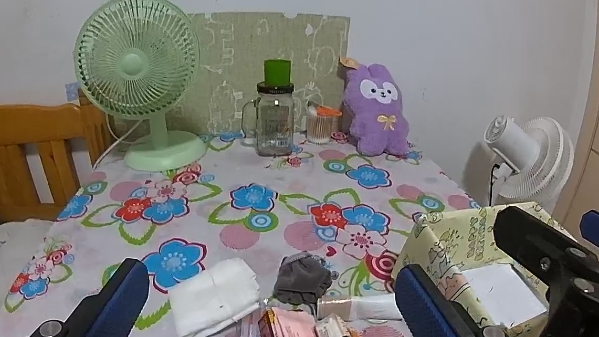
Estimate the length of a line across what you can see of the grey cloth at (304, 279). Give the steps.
Actual size ≈ 5.3 cm
Edges: (278, 273), (329, 286)
Size in the image = √((329 - 278)² + (286 - 273)²) = 53 px
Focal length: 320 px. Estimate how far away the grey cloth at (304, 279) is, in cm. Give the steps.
Depth = focal length × actual size / size in the image = 320 × 5.3 / 53 = 32.0 cm
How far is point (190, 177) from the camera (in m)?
0.57
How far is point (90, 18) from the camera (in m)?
0.41
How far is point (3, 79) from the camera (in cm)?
61.2
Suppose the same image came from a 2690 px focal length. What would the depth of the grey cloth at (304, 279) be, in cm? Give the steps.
Depth = focal length × actual size / size in the image = 2690 × 5.3 / 53 = 269.0 cm
